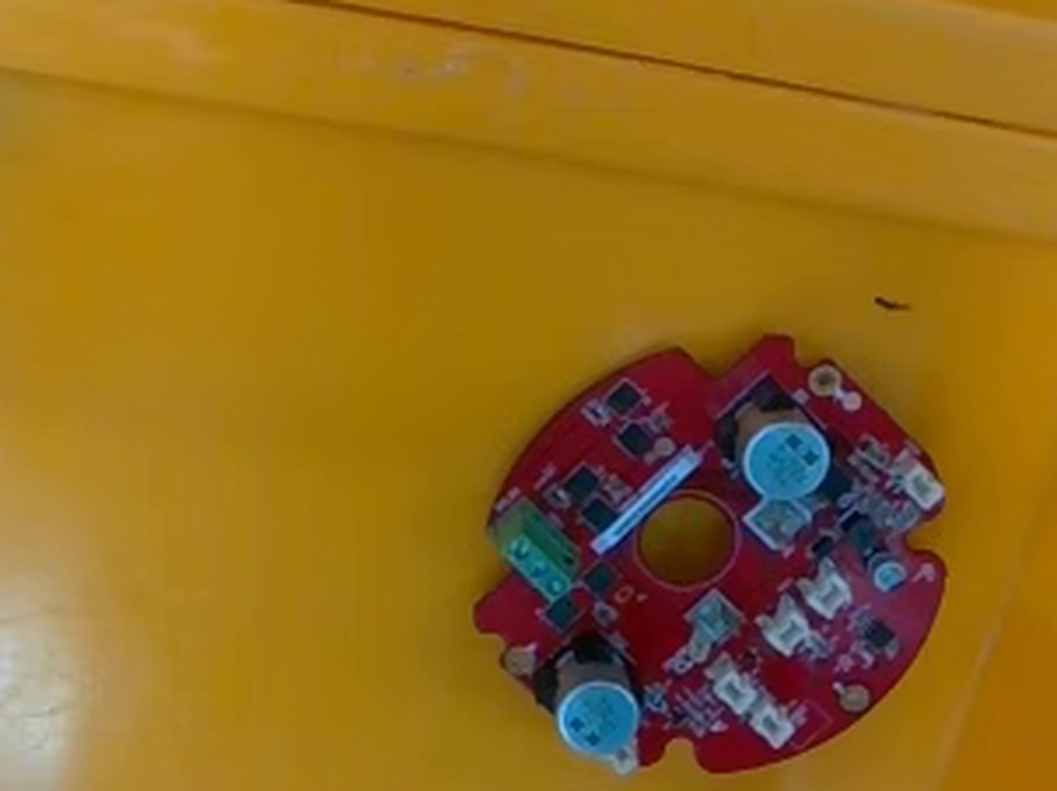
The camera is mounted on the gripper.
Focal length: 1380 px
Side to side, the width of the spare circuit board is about nine centimetres.
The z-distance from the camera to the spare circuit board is twenty-eight centimetres.
